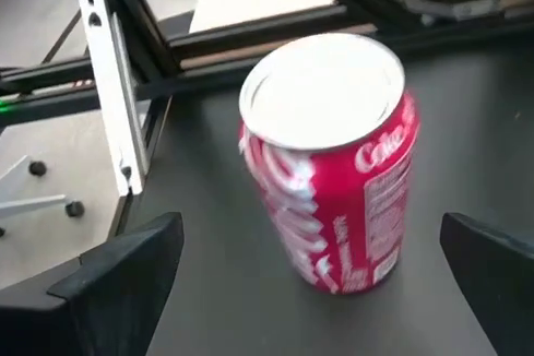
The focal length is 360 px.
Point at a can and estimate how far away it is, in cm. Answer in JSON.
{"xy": [329, 159], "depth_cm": 10.7}
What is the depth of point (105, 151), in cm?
161.7
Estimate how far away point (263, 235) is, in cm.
23.2
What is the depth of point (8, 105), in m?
0.381
